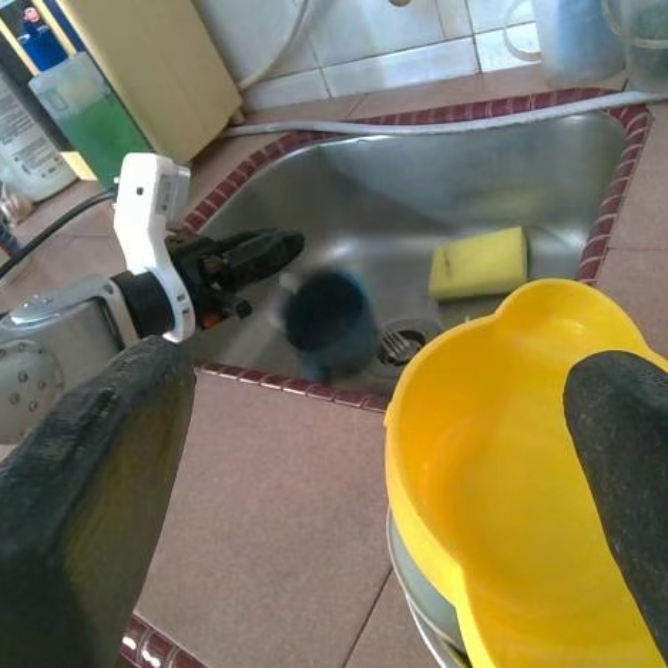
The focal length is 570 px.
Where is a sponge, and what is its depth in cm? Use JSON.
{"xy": [483, 264], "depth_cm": 57.0}
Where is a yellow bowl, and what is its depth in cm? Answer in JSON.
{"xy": [499, 526], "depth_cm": 18.3}
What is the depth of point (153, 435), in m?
0.080
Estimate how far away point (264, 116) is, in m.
0.731
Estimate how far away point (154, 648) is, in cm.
26.0
